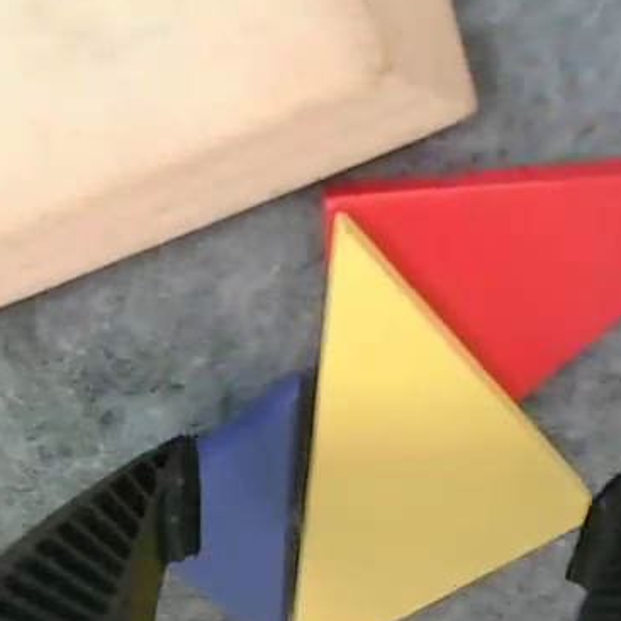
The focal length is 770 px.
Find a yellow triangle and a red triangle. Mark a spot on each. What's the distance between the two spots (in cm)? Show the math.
Yellow triangle: at (409, 428), depth ≈ 13.5 cm
Red triangle: at (545, 260), depth ≈ 12.9 cm
Gap across the image ≈ 3.6 cm
Depth gap = 13.5 - 12.9 = 0.6 cm
Distance = sqrt(gap across the image^2 + depth gap^2) = sqrt(3.6^2 + 0.6^2) = 3.6 cm
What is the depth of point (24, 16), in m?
0.118
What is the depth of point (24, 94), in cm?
12.2
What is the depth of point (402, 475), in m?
0.140
